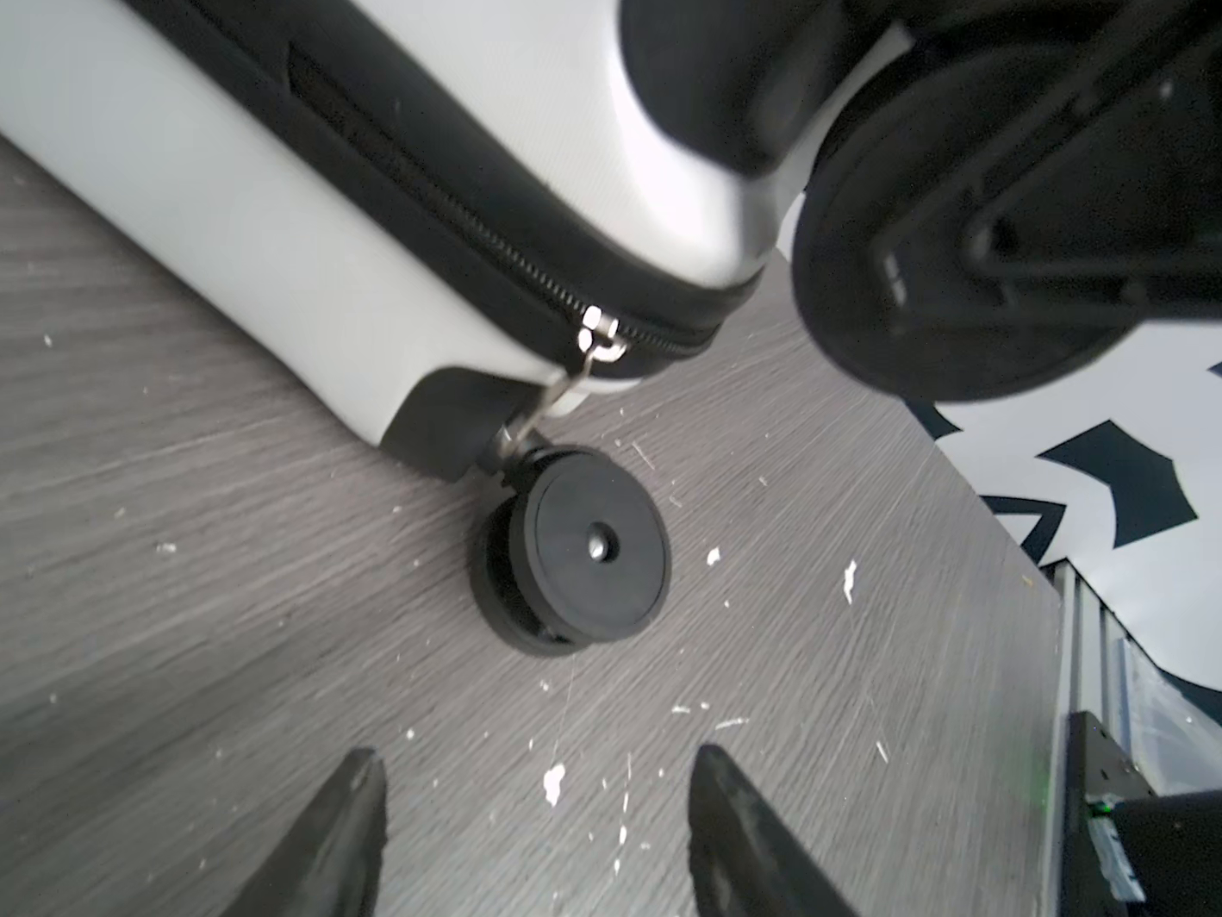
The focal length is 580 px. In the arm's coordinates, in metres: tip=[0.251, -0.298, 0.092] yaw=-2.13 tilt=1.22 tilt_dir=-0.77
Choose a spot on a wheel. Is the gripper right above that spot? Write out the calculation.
Wheel: at (570, 549)
Going straight down, the gripper lands at: (364, 858)
Offset right in the picture ≈ 0.035 m
Offset up in the picture ≈ 0.069 m
Picture right, in the arm's axes = (cos(yaw), sin(yaw)) = (cos(-2.13), sin(-2.13)) = (-0.531, -0.848)
Picture up, in the arm's axes = (-sin(yaw), cos(yaw)) = (0.848, -0.531)
Move = offset right · picture right + offset up · picture up = 0.035 · (-0.531, -0.848) + 0.069 · (0.848, -0.531) = (0.040, -0.066) m
Target = tip + move = (0.251, -0.298) + (0.040, -0.066) = (0.291, -0.364) m
Length of the move = √(0.040² + (-0.066)²) = 0.077 m
Lined up (within 0.02 m)? 0.077 ≥ 0.02, so no
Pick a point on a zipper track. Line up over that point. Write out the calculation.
Zipper track: at (312, 85)
Going straight down, the gripper lands at: (364, 858)
Offset right in the picture ≈ -0.067 m
Offset up in the picture ≈ 0.107 m
Picture right, in the arm's axes = (cos(yaw), sin(yaw)) = (cos(-2.13), sin(-2.13)) = (-0.531, -0.848)
Picture up, in the arm's axes = (-sin(yaw), cos(yaw)) = (0.848, -0.531)
Move = offset right · picture right + offset up · picture up = -0.067 · (-0.531, -0.848) + 0.107 · (0.848, -0.531) = (0.126, 0.000) m
Target = tip + move = (0.251, -0.298) + (0.126, 0.000) = (0.377, -0.298) m
Length of the move = √(0.126² + 0.000²) = 0.126 m
Already lined up (within 0.02 m)? 0.126 ≥ 0.02, so no
